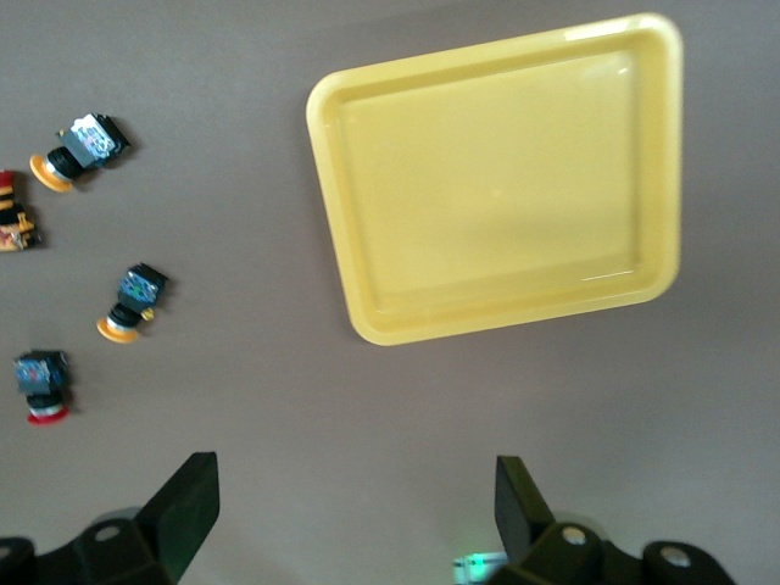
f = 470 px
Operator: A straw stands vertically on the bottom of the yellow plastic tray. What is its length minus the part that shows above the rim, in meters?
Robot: 0.03
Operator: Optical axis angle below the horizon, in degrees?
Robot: 72
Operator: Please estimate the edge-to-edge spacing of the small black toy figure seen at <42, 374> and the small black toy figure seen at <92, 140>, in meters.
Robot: 0.18
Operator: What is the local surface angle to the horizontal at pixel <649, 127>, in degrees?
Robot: 61
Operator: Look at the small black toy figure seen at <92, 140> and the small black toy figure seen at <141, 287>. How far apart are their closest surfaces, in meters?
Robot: 0.09
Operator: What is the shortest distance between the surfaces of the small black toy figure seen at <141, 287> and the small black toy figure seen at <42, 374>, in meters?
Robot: 0.07
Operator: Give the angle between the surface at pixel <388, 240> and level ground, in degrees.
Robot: 1
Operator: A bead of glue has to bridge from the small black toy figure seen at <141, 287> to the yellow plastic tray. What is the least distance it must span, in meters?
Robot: 0.18
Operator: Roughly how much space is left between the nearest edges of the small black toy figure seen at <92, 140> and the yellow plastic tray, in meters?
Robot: 0.17
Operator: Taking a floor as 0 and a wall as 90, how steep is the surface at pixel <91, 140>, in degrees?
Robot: 4
